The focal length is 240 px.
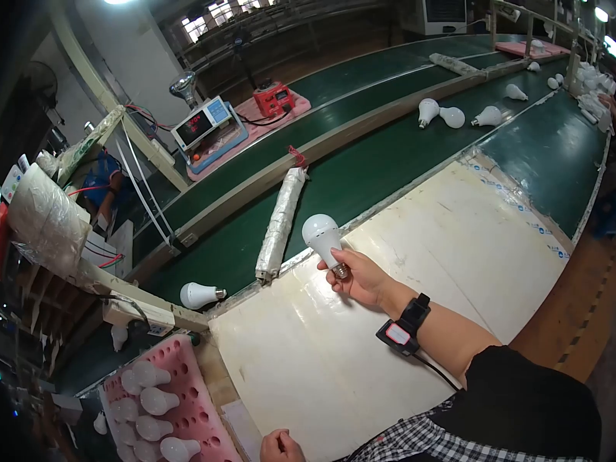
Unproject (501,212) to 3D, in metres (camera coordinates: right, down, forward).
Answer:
(0.440, -0.044, 0.407)

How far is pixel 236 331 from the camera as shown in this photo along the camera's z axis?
462 mm

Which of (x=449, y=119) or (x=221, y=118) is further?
(x=221, y=118)

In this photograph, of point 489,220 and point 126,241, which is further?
point 126,241

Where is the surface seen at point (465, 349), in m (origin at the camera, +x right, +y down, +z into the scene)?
(0.229, 0.178, 0.261)

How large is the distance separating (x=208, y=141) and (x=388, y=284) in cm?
88.1

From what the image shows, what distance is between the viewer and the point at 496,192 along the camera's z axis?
0.432 metres

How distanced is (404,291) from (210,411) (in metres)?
0.472

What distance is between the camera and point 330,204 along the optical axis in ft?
1.875

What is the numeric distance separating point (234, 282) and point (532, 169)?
2.849 feet

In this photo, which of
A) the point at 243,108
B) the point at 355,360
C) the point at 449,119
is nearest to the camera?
the point at 355,360

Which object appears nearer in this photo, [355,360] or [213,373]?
[355,360]

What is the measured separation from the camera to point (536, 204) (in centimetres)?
37.8

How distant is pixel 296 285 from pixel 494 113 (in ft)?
2.548

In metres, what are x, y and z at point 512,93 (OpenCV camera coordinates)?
(0.792, -0.558, 0.543)

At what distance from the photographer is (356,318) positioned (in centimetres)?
41.1

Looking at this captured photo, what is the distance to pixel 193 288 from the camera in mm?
503

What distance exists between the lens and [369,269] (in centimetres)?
37.2

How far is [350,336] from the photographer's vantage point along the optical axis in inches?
15.53

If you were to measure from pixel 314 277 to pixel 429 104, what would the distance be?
2.015 feet

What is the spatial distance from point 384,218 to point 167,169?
74.2 cm

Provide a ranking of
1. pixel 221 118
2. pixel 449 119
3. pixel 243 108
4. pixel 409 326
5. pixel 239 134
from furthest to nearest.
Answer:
pixel 243 108 → pixel 239 134 → pixel 221 118 → pixel 449 119 → pixel 409 326

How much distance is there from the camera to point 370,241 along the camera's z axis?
479 millimetres
